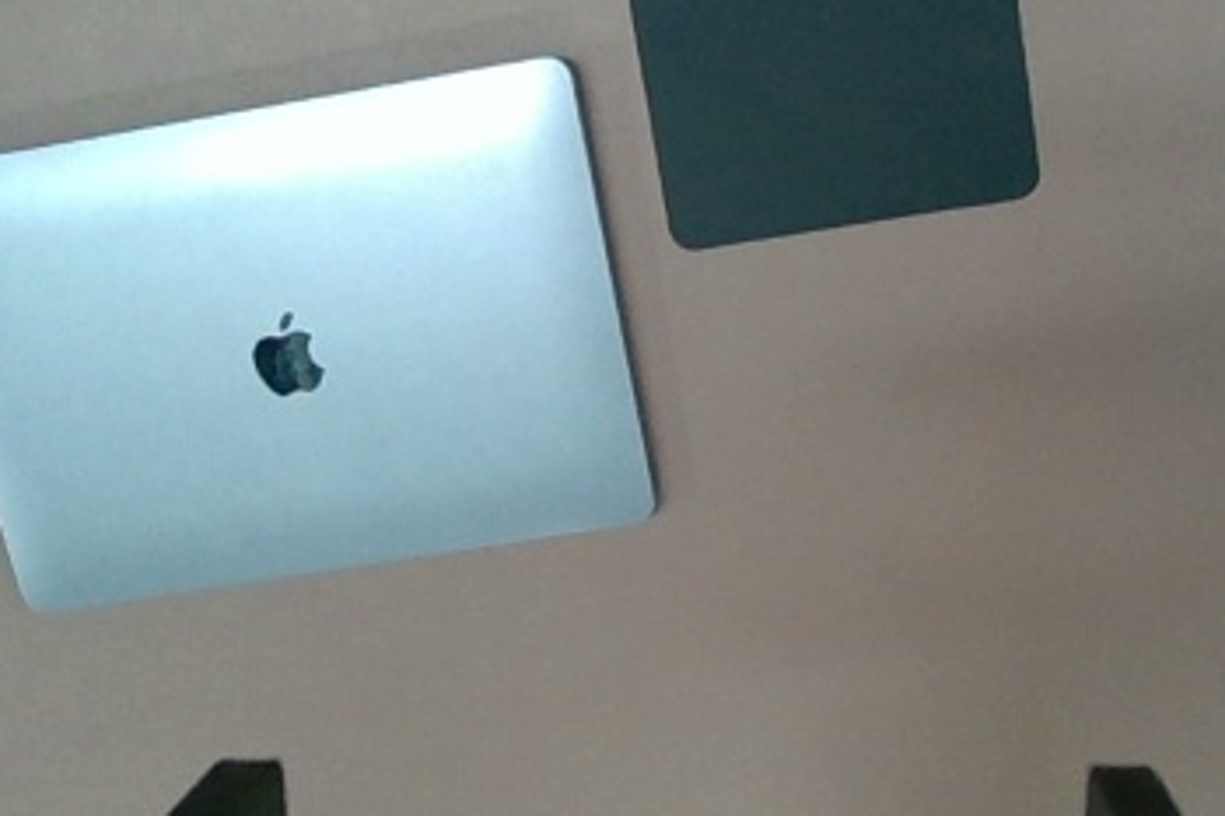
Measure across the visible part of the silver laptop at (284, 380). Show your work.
True size: about 21.2 cm
Edge pixels: (236, 112), (318, 567)
Size in pixels = sqrt((318 - 236)^2 + (567 - 112)^2) = 462 px
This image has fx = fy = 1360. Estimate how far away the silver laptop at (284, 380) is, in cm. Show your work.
Distance from the camera = focal length * true size / size in pixels = 1360 * 21.2 / 462 = 62.4 cm
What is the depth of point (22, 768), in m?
0.661
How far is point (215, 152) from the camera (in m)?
0.593
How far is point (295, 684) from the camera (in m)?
0.651
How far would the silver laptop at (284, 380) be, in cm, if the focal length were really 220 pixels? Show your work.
Distance from the camera = focal length * true size / size in pixels = 220 * 21.2 / 462 = 10.1 cm
